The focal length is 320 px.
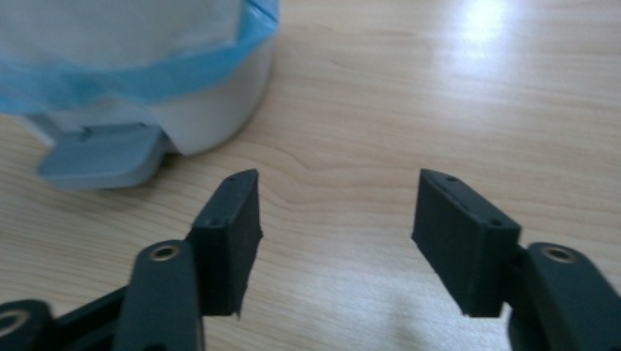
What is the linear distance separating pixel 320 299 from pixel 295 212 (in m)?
0.05

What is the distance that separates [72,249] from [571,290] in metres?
0.22

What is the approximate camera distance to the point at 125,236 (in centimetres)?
18.0

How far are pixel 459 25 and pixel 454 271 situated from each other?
25.2cm

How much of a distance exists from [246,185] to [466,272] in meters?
0.06

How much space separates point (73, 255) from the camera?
17.6 centimetres

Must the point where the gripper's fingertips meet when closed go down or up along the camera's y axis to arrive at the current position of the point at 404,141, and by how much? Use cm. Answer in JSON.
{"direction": "up", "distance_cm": 2.7}

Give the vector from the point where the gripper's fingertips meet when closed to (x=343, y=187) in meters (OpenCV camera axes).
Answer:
(0.010, 0.001, 0.068)

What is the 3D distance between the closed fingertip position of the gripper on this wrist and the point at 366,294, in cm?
5.9

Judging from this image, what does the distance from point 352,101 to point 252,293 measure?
141mm

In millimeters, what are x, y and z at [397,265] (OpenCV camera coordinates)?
(41, 43, 150)

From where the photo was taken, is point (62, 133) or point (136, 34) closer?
point (136, 34)

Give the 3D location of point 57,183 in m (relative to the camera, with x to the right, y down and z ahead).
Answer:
(-0.138, 0.005, 0.173)

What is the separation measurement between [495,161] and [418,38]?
0.440ft

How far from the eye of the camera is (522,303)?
0.07m

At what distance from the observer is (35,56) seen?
135mm

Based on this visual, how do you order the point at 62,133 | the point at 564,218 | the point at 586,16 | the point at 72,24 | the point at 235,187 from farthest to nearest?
the point at 586,16, the point at 62,133, the point at 564,218, the point at 72,24, the point at 235,187

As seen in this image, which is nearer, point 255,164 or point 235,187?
point 235,187

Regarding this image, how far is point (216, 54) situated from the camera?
0.15 metres

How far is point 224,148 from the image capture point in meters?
0.21

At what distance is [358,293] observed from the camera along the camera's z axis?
14.4cm

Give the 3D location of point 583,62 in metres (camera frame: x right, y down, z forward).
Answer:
(0.187, -0.077, 0.216)

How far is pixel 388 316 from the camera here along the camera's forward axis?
13.7cm

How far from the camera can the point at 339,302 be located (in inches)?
5.63

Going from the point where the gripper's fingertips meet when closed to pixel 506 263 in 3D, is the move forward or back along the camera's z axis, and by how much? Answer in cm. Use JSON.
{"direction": "back", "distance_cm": 4.1}

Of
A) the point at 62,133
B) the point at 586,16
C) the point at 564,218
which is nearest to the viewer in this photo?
the point at 564,218

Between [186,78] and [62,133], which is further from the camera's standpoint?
[62,133]
